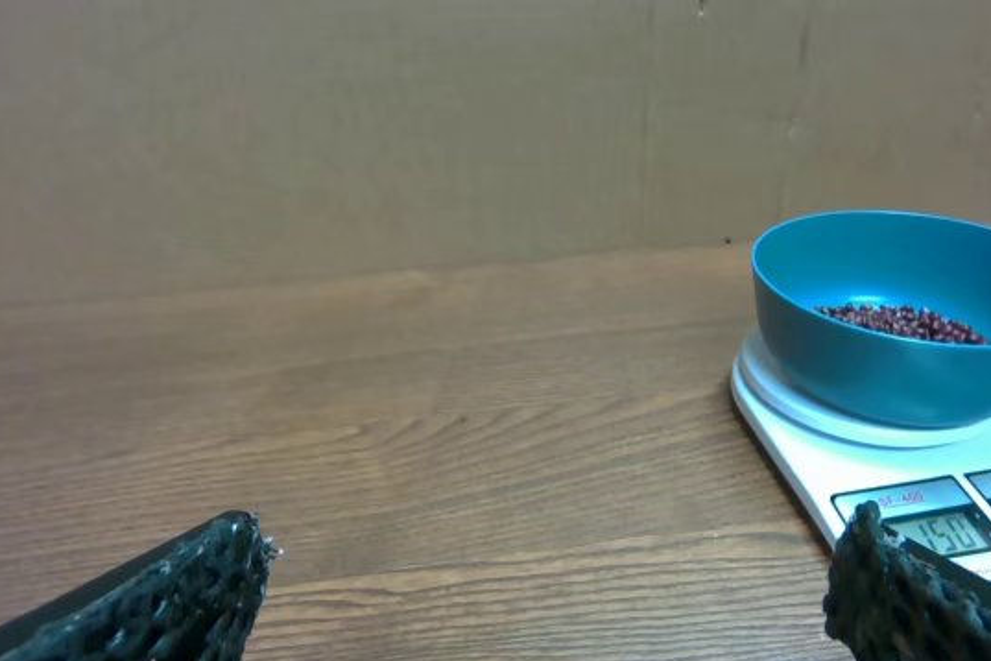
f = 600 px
Straight-line range from the fingertips to the display: 26 cm.
To center on the bright blue bowl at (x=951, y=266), the arm must translate right.
The forward distance from the fingertips along the tool axis to the bright blue bowl is 29 cm.
